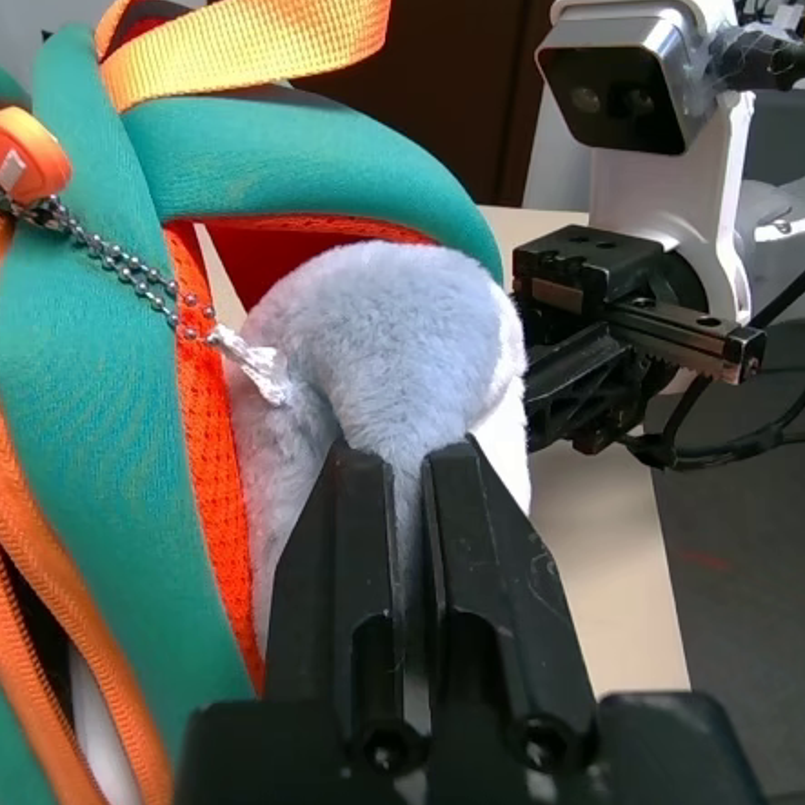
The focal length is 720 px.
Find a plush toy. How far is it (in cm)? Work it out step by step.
Location: (386, 358)
Opposite edges: (238, 457), (524, 417)
Size in pixels = sqrt((524 - 238)^2 + (457 - 417)^2) = 289 px
Actual size ≈ 5.4 cm
Distance = focal length * actual size / size in pixels = 720 * 5.4 / 289 = 13.5 cm
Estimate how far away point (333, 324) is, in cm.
13.1
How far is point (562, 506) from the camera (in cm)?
40.2
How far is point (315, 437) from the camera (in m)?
0.127
